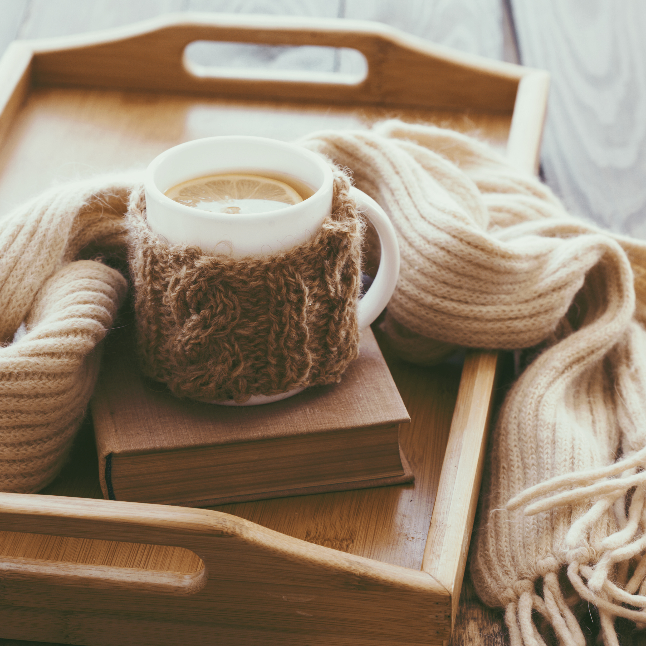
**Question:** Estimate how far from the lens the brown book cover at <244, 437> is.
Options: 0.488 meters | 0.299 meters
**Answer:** 0.488 meters

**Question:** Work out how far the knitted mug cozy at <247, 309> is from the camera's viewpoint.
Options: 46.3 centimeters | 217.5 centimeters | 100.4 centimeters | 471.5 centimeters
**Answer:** 46.3 centimeters

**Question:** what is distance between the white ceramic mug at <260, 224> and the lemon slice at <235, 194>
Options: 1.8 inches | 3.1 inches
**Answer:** 1.8 inches

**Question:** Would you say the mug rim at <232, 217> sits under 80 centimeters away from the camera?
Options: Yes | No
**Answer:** Yes

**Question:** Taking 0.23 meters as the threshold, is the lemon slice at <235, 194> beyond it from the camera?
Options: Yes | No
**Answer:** Yes

